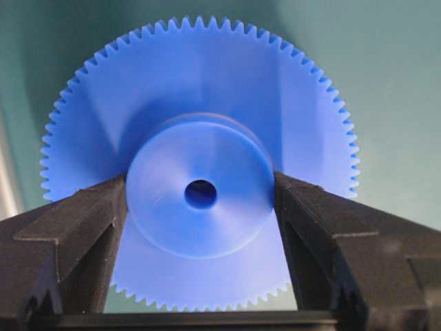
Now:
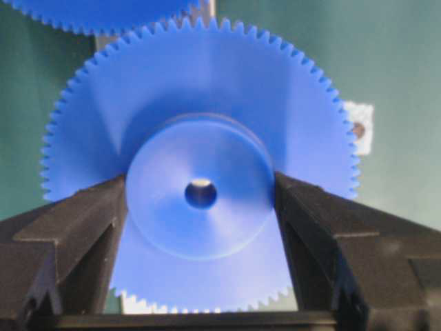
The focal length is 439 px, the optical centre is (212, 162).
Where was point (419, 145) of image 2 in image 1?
hidden
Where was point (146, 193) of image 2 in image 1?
moved
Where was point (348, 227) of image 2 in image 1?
on the gripper
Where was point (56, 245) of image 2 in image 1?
on the gripper
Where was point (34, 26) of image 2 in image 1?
out of view
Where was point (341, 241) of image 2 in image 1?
on the gripper
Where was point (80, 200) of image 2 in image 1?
on the gripper
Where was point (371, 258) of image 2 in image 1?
on the gripper
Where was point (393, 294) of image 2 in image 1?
on the gripper
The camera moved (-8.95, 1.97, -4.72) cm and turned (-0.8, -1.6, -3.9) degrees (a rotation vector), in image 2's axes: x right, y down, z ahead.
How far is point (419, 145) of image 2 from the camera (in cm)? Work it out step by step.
Match in image 1: hidden, so can't triangulate
Estimated depth ~ 26.2 cm
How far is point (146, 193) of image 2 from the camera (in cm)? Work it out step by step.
Match in image 1: it moved, so can't triangulate
Estimated depth ~ 15.4 cm
